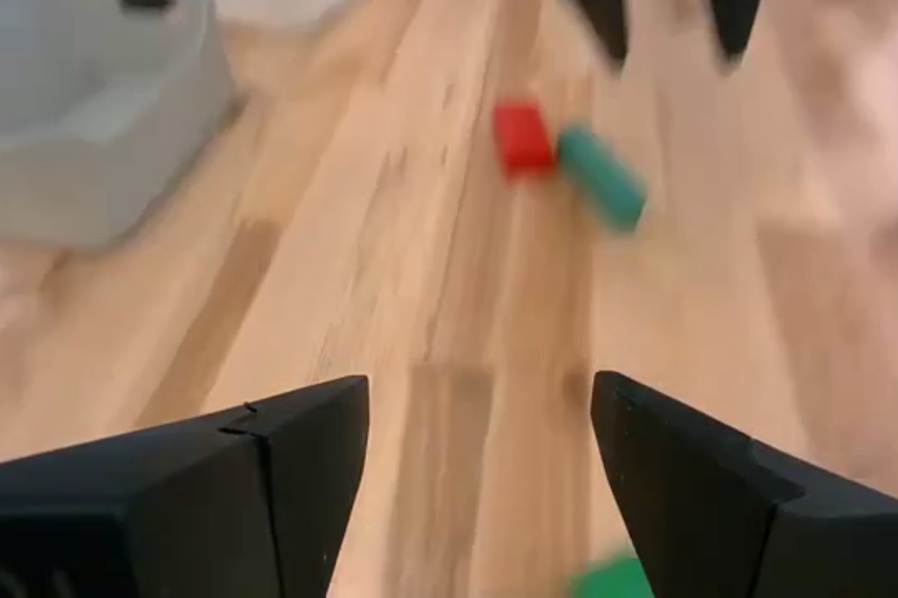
Across and up/down, how far is the red block at 521,137 from where the TCP is pointing, in centimetres? Answer: 4.5 centimeters to the right, 3.9 centimeters up
For the TCP to reach the teal block at 602,175, what translation is needed in the TCP frame, in centimetres? Answer: 8.4 centimeters to the right, 2.1 centimeters up, 20.9 centimeters forward
At what distance from the camera does the red block at 521,137 appear, in centimetres? Answer: 33.8 centimeters
